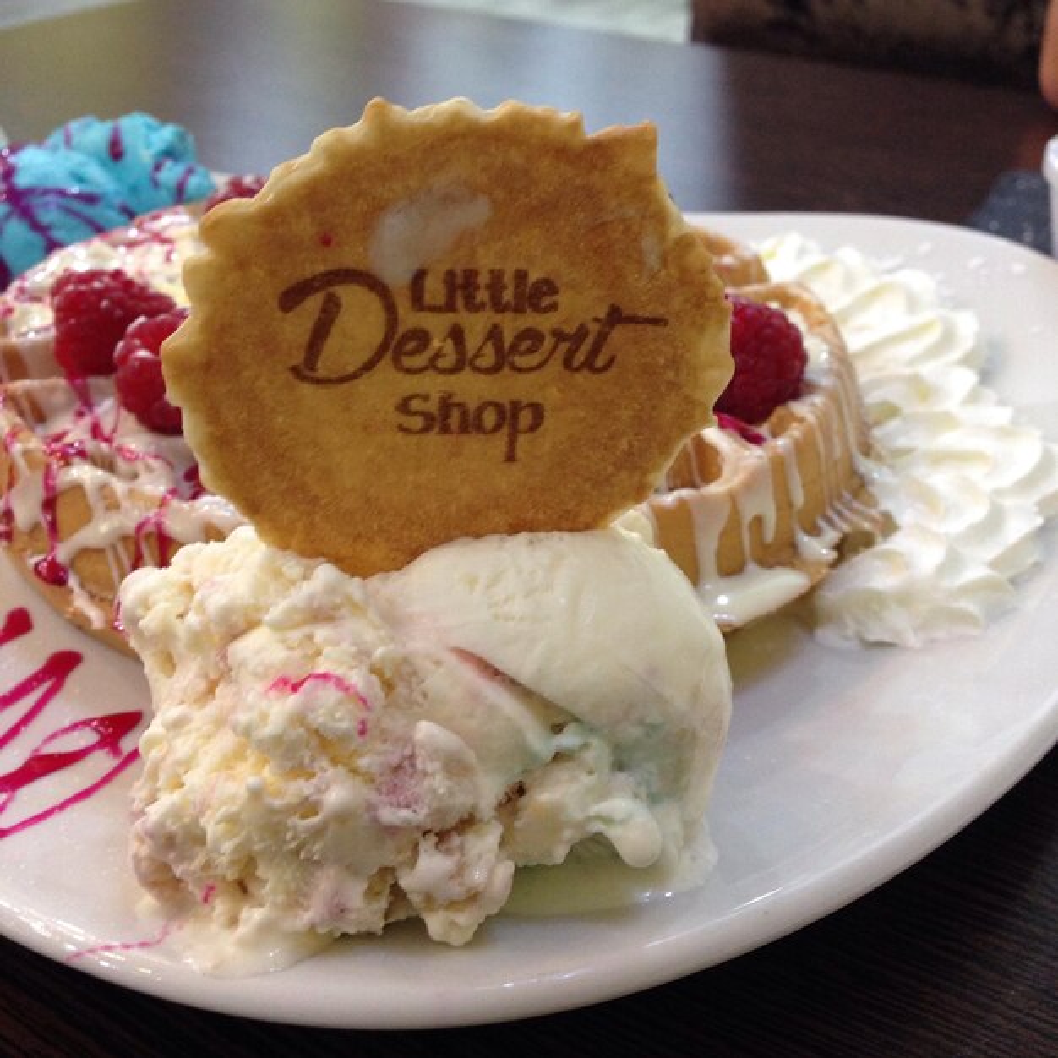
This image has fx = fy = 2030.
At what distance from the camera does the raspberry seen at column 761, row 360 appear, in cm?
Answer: Around 33.3cm.
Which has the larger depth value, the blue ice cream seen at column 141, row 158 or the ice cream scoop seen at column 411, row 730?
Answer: The blue ice cream.
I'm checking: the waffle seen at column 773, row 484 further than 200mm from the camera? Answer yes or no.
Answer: Yes.
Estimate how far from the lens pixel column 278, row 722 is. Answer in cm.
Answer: Around 24.1cm.
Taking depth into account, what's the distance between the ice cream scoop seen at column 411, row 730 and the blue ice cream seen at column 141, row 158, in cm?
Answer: Around 23.0cm.
